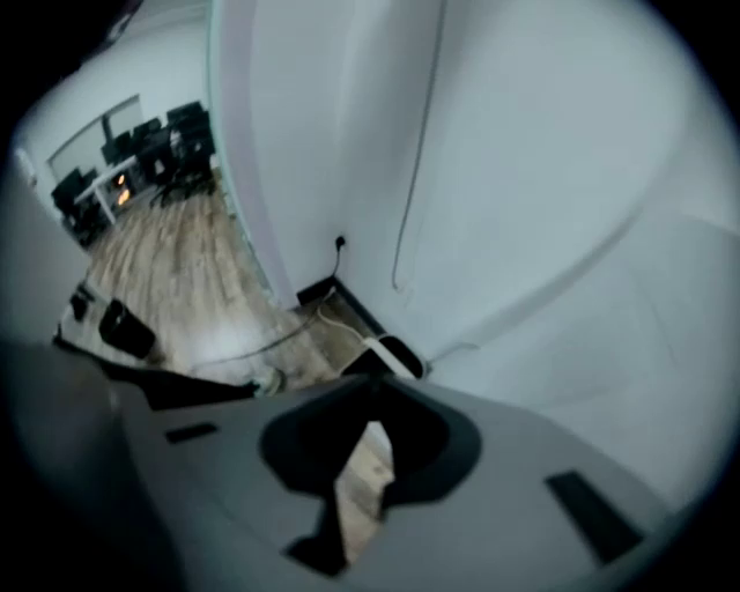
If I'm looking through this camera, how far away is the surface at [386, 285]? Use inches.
about 21.4 in
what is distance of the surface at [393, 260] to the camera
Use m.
about 0.461 m
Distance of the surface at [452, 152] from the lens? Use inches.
about 8.2 in
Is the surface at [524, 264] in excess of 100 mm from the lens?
yes
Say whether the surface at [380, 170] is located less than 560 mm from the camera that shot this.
yes
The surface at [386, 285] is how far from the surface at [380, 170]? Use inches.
about 12.6 in
